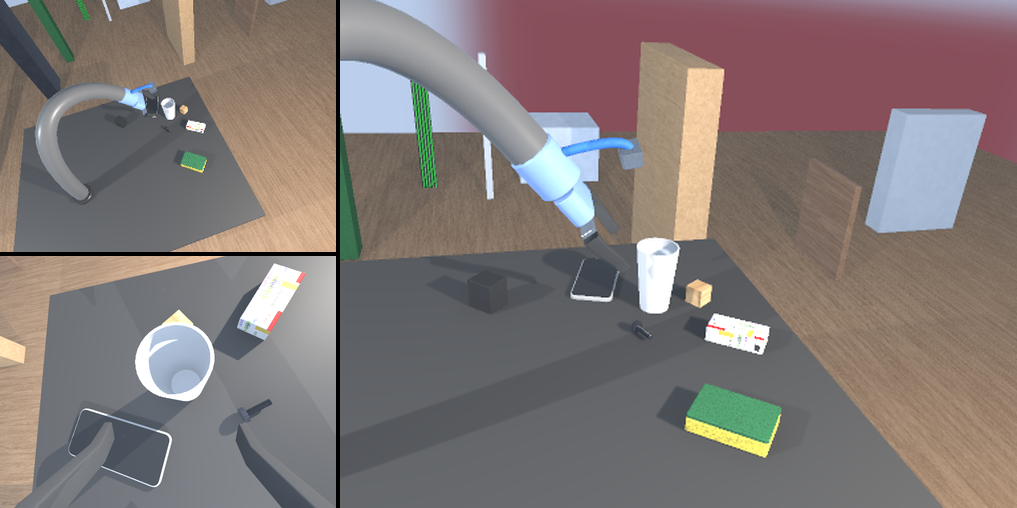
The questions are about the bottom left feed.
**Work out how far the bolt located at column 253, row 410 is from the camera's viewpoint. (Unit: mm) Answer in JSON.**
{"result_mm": 225}

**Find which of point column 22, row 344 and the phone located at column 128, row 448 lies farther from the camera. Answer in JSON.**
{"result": "point column 22, row 344"}

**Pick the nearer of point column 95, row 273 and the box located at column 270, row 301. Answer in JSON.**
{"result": "box located at column 270, row 301"}

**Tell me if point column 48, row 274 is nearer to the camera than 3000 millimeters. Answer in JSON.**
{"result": true}

